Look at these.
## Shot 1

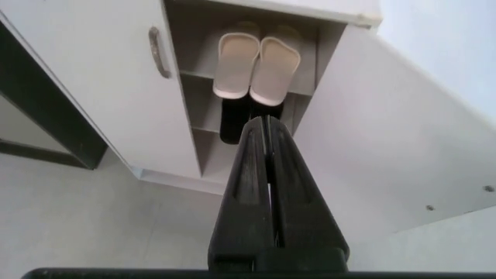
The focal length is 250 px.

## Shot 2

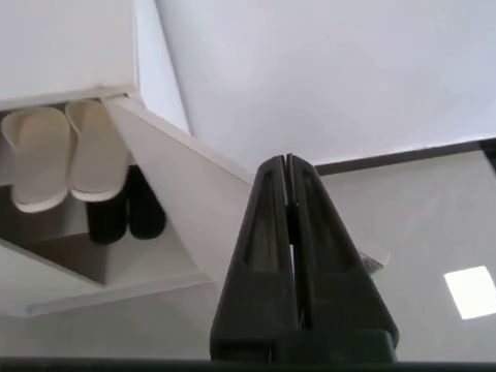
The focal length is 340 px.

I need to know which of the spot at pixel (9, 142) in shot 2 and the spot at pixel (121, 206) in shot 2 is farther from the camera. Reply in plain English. When the spot at pixel (9, 142) in shot 2 and the spot at pixel (121, 206) in shot 2 are compared by camera distance, the farther is the spot at pixel (121, 206) in shot 2.
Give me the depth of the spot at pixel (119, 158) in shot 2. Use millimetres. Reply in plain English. Along the camera's viewing axis, the spot at pixel (119, 158) in shot 2 is 508mm out.
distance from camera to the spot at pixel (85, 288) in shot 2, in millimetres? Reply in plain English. The distance between the lens and the spot at pixel (85, 288) in shot 2 is 808mm.
